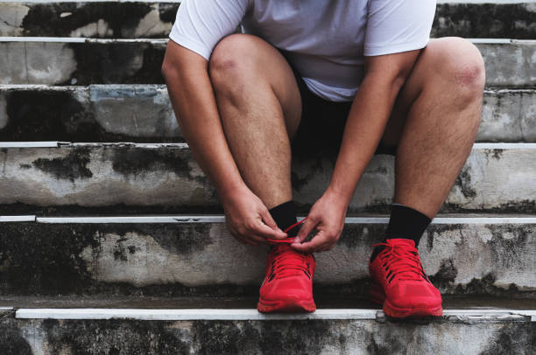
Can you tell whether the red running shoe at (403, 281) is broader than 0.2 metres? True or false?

false

